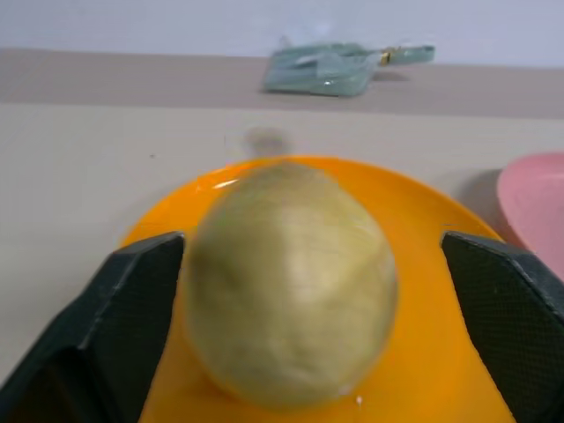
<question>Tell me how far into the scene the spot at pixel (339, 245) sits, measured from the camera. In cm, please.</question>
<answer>Approximately 10.1 centimeters.</answer>
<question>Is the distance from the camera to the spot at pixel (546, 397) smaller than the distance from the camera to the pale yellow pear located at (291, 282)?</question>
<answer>Yes.</answer>
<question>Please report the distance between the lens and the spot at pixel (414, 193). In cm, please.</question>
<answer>Approximately 22.0 centimeters.</answer>
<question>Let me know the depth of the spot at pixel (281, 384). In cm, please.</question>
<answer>Approximately 9.4 centimeters.</answer>
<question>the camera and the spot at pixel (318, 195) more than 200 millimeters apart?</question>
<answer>No.</answer>
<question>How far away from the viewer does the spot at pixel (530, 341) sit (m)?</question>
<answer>Approximately 0.065 meters.</answer>
